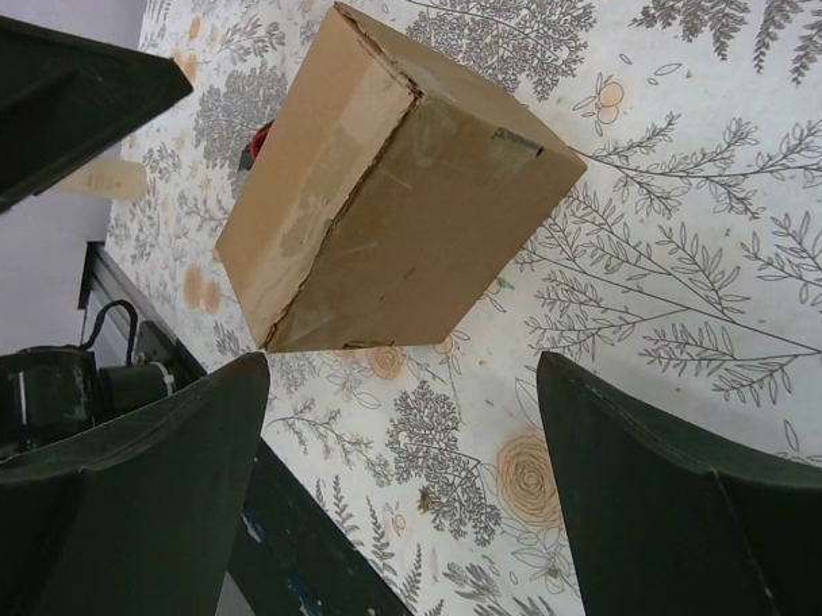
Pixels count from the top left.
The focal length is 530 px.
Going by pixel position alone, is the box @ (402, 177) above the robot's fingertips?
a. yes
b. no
a
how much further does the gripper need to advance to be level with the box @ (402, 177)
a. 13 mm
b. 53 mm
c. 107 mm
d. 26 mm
b
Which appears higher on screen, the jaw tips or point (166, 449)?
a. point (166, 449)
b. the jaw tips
b
